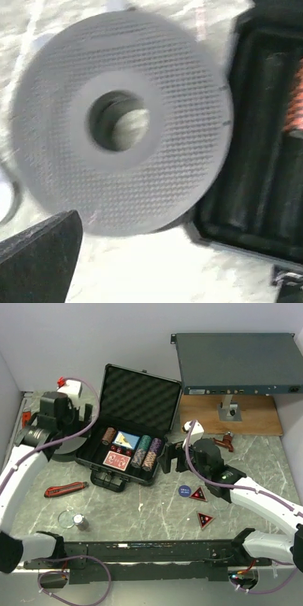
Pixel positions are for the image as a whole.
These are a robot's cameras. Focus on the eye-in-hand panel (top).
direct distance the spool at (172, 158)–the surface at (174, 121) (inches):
1.3
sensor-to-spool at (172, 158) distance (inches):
13.3
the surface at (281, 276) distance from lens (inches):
12.5
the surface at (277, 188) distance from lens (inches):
14.0
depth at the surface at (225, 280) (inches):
14.7
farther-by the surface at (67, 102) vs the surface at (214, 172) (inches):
1.9
